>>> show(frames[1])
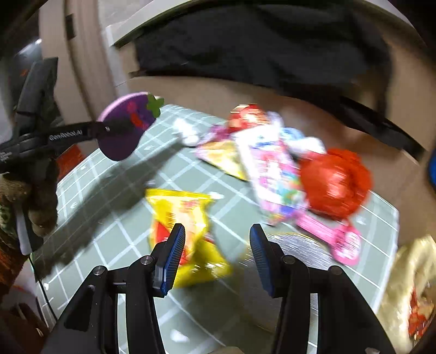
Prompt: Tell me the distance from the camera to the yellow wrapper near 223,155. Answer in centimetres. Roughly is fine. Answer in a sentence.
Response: The yellow wrapper near 223,155 is at a depth of 25cm.

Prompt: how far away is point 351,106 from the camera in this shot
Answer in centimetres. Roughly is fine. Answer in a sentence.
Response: Measured from the camera, point 351,106 is 15cm away.

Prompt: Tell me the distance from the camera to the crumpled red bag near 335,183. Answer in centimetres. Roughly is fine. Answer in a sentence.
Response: Along the camera's viewing axis, the crumpled red bag near 335,183 is 15cm out.

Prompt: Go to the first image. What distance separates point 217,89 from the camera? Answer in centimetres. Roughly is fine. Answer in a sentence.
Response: Point 217,89 is at a depth of 32cm.

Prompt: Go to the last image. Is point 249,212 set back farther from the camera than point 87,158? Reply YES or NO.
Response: NO

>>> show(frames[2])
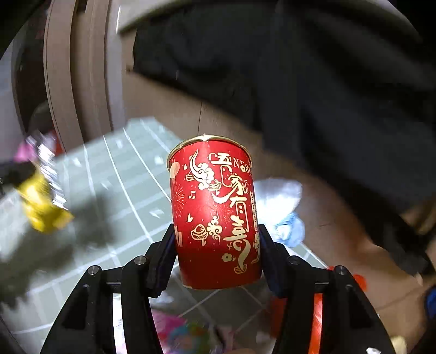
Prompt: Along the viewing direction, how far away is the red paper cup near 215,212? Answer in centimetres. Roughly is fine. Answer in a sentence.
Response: In camera coordinates, the red paper cup near 215,212 has a depth of 8cm.

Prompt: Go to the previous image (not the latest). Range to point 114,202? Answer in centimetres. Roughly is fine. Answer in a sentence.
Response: Point 114,202 is at a depth of 23cm.

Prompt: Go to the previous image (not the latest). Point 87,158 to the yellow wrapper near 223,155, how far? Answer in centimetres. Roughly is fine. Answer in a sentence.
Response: A straight line from point 87,158 to the yellow wrapper near 223,155 would be 34cm long.

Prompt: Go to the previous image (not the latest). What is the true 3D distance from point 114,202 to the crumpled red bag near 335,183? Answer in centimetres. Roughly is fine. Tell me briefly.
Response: Straight-line distance, point 114,202 to the crumpled red bag near 335,183: 30cm.

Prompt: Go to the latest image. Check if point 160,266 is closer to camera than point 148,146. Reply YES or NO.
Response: YES

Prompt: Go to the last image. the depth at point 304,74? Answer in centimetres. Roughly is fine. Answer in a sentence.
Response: As far as I can tell, point 304,74 is 11cm from the camera.

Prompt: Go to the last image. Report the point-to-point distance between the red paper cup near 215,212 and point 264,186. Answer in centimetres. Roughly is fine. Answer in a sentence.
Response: distance from the red paper cup near 215,212 to point 264,186 is roughly 13cm

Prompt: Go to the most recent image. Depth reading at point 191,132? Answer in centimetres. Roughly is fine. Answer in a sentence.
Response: The camera depth at point 191,132 is 30cm.

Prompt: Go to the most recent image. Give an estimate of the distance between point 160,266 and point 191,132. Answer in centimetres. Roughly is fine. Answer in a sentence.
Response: The estimated distance from point 191,132 to point 160,266 is 27cm.

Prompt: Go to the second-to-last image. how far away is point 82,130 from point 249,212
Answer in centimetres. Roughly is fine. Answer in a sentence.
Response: Point 82,130 lies at a distance from point 249,212 of about 20cm.

